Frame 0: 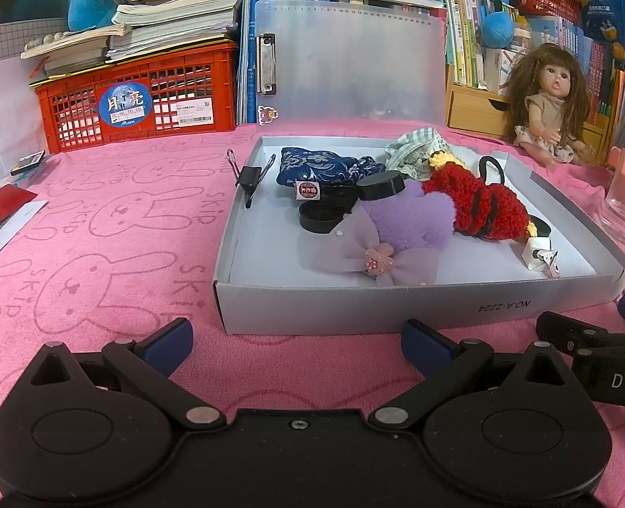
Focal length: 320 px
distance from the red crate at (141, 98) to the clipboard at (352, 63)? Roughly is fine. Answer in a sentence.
From the red crate at (141, 98) to the clipboard at (352, 63) it is 352 mm.
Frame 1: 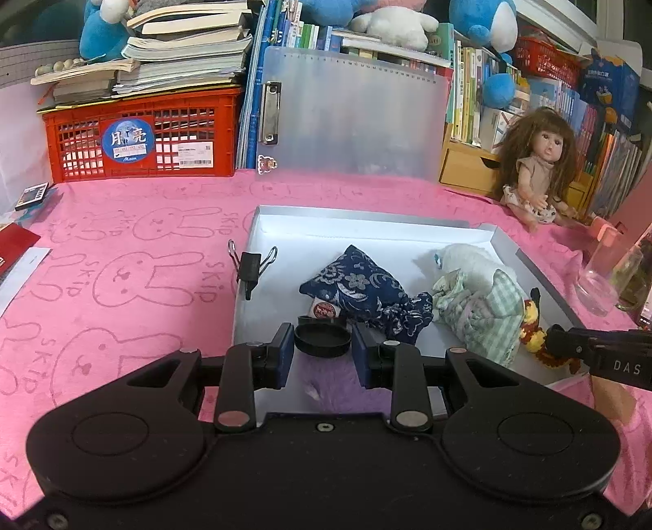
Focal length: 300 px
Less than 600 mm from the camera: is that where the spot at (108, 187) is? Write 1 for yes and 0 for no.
1
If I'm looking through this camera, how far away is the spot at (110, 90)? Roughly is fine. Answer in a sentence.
Measured from the camera, the spot at (110, 90) is 351 mm away.
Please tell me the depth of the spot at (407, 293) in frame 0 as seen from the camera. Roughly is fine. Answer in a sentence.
The spot at (407, 293) in frame 0 is at a depth of 143 mm.
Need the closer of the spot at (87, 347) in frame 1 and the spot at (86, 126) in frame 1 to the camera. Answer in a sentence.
Between the spot at (87, 347) in frame 1 and the spot at (86, 126) in frame 1, the lens is nearest to the spot at (87, 347) in frame 1.
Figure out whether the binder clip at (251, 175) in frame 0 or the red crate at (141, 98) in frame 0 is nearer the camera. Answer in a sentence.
Checking the red crate at (141, 98) in frame 0 against the binder clip at (251, 175) in frame 0, the one with less depth is the binder clip.
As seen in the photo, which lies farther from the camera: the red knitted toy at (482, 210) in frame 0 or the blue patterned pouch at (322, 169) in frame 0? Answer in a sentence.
Comparing the red knitted toy at (482, 210) in frame 0 with the blue patterned pouch at (322, 169) in frame 0, the object at greater depth is the blue patterned pouch.
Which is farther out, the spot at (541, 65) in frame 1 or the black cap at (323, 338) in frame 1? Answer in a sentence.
In terms of distance to the camera, between the spot at (541, 65) in frame 1 and the black cap at (323, 338) in frame 1 the larger belongs to the spot at (541, 65) in frame 1.
